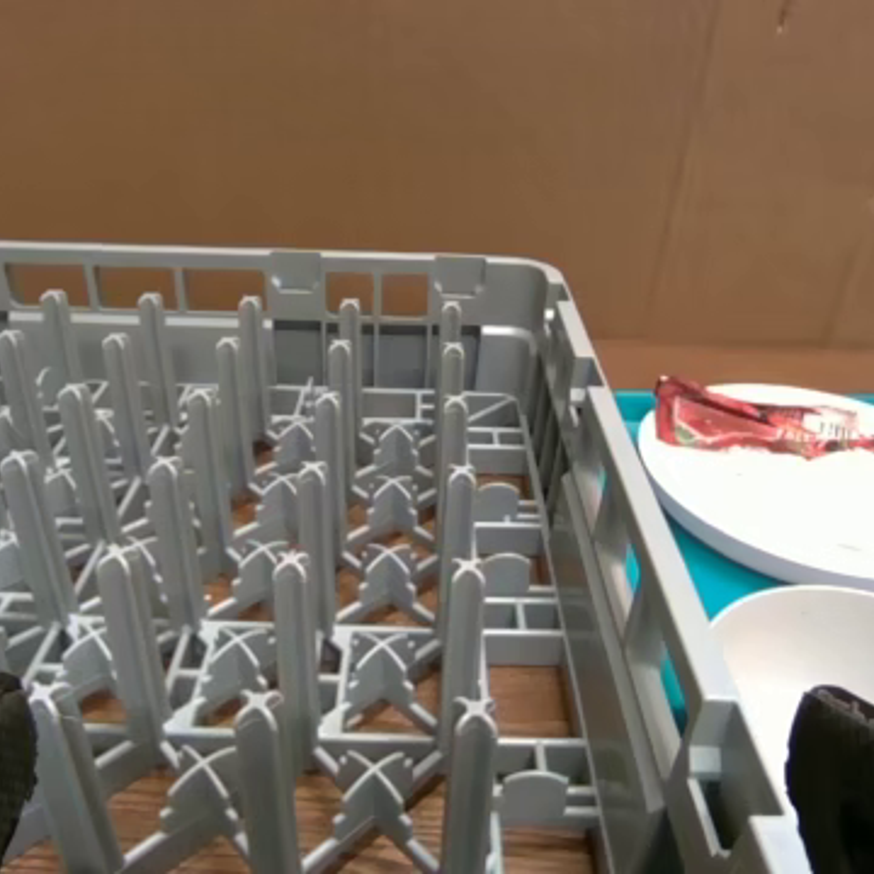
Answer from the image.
Query: In an image editor, if I drag the red wrapper horizontally until it overlaps the gripper, which direction, left or right, do I drag?
Result: left
Query: Which side should I shove the red wrapper from, right or left, so it slides out of the frame across the more distant side edge?
Result: right
Query: If you were aiming the camera, would you swing it right or left to put the pale round bowl at pixel column 809, row 634 dead centre?
Result: right
